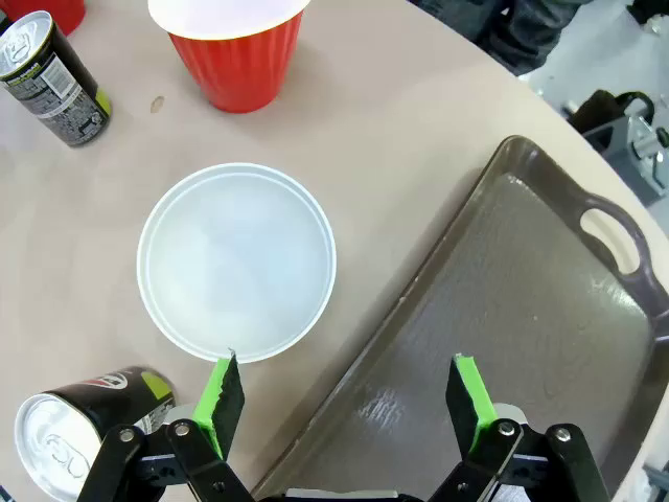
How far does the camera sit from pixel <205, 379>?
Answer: 23.6cm
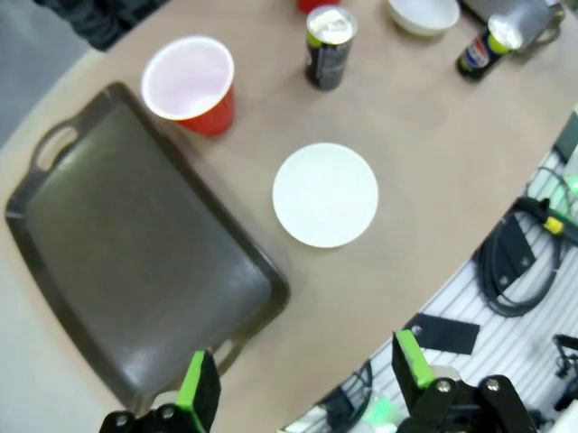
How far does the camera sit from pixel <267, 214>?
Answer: 39.3cm
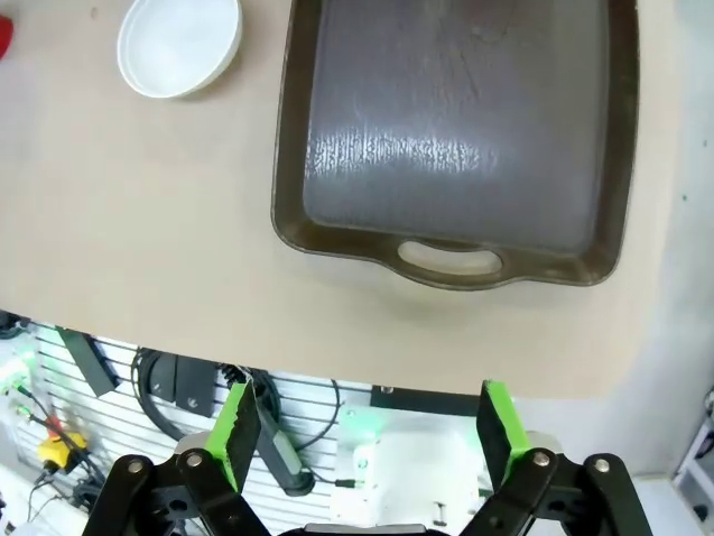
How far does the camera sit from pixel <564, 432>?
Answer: 139.3cm
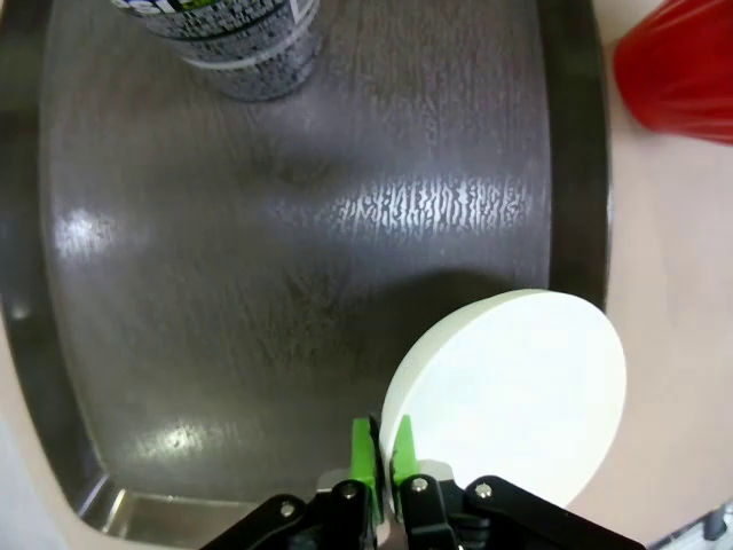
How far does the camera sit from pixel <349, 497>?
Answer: 9.8cm
